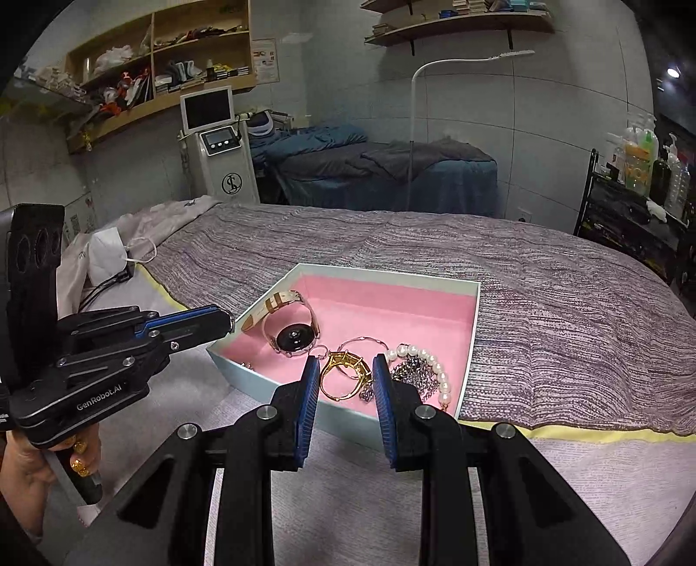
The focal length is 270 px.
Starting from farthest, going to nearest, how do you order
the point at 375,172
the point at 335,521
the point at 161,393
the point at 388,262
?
the point at 375,172 → the point at 388,262 → the point at 161,393 → the point at 335,521

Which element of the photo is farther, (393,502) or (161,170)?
(161,170)

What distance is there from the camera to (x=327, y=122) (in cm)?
224.1

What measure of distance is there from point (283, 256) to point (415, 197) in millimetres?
660

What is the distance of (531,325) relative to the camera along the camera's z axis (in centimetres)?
21.9

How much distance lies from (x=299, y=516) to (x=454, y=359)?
17.3 centimetres

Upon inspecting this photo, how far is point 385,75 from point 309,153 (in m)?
0.853

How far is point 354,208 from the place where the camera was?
1.126 metres

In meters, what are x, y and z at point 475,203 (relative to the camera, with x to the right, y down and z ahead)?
(0.524, -0.373, 0.967)

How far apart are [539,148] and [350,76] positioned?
1643mm

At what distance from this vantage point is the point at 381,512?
4.75 inches

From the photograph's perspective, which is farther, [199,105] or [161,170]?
[161,170]

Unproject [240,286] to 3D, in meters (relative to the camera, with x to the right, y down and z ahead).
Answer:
(-0.156, -0.010, 0.366)

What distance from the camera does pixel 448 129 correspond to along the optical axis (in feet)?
4.185

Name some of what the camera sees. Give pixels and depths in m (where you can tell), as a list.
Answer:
- white face mask [107,257]
- grey-purple knit cover [544,296]: 0.246 m
- thin silver bangle [361,342]
- gold ring [344,375]
- tan strap [274,302]: 0.231 m
- screen [217,136]: 1.274 m

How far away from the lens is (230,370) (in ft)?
0.647

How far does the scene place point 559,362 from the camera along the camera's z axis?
17.6 cm

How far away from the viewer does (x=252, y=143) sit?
1871 millimetres
